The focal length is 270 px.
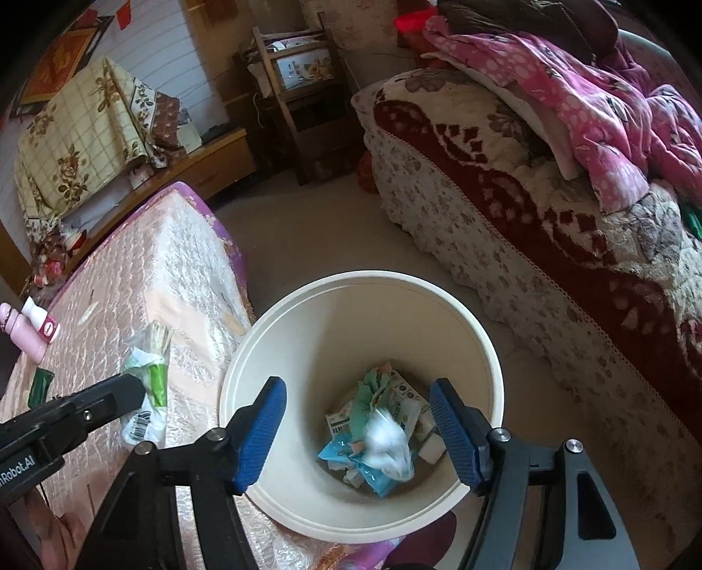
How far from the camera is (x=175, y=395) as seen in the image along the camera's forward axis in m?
0.181

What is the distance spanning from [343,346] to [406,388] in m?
0.123

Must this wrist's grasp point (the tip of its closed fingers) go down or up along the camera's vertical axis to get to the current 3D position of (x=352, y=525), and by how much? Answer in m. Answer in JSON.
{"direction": "down", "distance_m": 0.135}

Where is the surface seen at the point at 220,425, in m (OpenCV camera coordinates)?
(-0.129, 0.111, 0.217)

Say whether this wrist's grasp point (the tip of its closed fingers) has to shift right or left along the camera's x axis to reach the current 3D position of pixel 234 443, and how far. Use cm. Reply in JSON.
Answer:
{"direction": "left", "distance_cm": 3.9}

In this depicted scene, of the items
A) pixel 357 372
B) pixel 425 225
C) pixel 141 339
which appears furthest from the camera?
pixel 425 225

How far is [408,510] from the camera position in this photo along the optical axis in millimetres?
169

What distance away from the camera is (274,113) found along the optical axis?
1002mm

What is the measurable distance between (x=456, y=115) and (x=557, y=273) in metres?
0.307

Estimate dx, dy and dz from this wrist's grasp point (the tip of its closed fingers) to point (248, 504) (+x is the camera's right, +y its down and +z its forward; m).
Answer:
(-0.088, 0.122, 0.035)

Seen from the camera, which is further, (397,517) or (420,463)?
(420,463)

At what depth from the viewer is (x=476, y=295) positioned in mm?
660

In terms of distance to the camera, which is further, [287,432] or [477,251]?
[477,251]

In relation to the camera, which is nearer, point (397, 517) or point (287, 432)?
point (397, 517)

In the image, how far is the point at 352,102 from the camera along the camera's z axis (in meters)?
0.580

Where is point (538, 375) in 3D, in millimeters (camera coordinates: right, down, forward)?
(416, 151, 497)

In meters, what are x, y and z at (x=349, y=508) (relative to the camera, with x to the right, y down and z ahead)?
(-0.006, 0.212, 0.229)

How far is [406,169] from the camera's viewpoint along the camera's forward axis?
0.575 meters

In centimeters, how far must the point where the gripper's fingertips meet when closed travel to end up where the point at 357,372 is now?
29.0

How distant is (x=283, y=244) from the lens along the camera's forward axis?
1.007 metres

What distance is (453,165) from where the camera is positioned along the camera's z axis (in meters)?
0.398

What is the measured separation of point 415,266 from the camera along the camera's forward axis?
776 mm

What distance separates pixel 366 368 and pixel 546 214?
354 millimetres

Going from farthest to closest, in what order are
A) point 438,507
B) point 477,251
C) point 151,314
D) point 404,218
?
point 404,218, point 477,251, point 151,314, point 438,507

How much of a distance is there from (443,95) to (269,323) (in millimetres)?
480

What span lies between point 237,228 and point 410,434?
121.3cm

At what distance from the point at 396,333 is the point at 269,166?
1.533 metres
